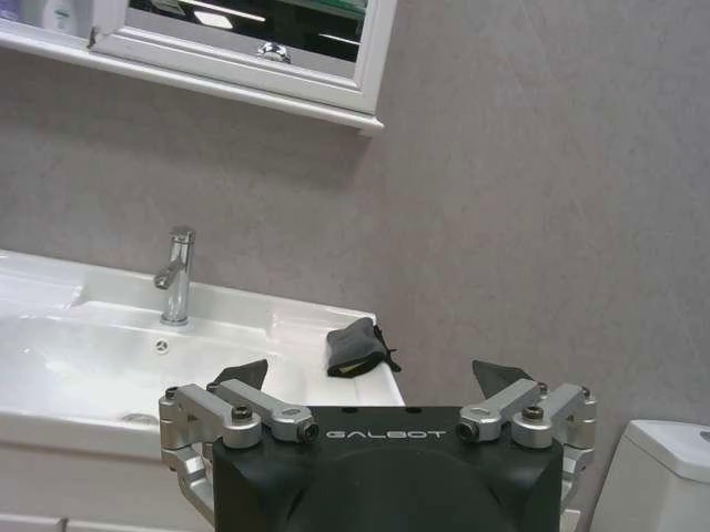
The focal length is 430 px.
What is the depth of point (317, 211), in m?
0.885
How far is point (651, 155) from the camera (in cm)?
90.9
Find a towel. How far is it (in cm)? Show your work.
Location: (357, 349)
Edge pixels: (326, 352), (385, 343)
Apparent size = sqrt((385 - 326)^2 + (352 - 343)^2) = 60 px
Physical size: about 10.9 cm
Distance from the camera = focal length * physical size / apparent size = 430 * 10.9 / 60 = 78.1 cm
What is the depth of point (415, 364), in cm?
97.8
